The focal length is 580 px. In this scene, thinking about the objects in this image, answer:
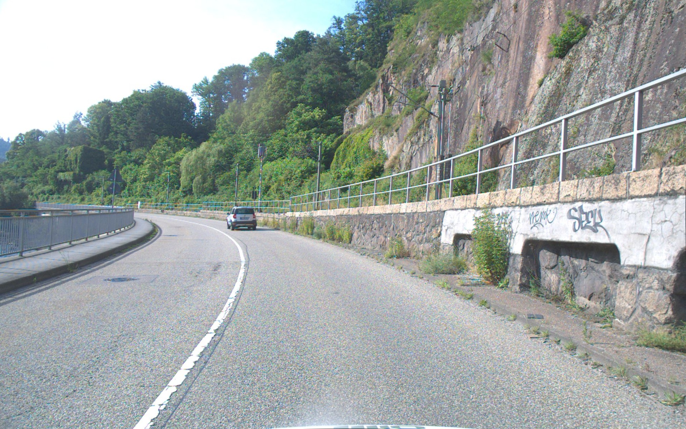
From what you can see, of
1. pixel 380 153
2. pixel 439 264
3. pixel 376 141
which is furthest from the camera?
pixel 376 141

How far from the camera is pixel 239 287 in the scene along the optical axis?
11.9 metres

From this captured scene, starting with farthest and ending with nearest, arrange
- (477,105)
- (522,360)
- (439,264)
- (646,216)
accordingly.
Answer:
1. (477,105)
2. (439,264)
3. (646,216)
4. (522,360)

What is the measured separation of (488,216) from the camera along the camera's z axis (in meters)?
11.5

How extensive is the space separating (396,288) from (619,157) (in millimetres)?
12806

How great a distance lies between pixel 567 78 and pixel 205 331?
24761 mm

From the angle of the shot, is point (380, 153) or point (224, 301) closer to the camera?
point (224, 301)

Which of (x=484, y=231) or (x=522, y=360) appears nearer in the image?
(x=522, y=360)

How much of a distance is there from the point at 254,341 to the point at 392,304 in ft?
11.0

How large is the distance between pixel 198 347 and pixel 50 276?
8.33 m

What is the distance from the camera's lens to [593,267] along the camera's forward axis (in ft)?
28.6

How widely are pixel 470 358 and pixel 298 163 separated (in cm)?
7430

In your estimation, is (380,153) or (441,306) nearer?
(441,306)

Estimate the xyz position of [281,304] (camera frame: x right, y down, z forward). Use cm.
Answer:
(-113, 151, 973)

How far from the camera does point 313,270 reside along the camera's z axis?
598 inches

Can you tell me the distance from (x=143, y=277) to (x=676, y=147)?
15.5 meters

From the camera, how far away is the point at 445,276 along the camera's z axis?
12771 millimetres

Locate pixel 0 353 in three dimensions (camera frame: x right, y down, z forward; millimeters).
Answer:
(-3888, 1516, 6441)

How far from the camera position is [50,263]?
14737 mm

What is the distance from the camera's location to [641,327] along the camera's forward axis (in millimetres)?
6575

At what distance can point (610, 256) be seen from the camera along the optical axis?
8.33 meters

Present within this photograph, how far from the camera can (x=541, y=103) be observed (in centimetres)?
2995

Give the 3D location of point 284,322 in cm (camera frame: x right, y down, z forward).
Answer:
(-89, 147, 801)
